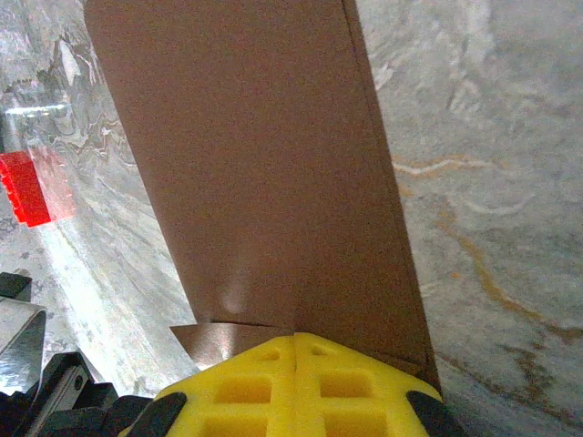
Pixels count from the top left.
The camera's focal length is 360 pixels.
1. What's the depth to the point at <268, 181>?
0.081 m.
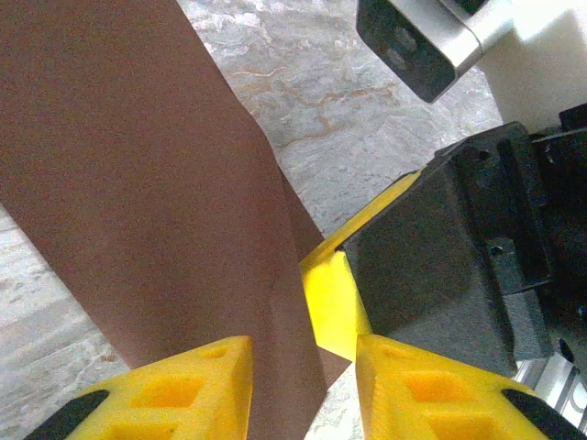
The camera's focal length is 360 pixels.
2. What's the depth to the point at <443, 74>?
0.109 m.
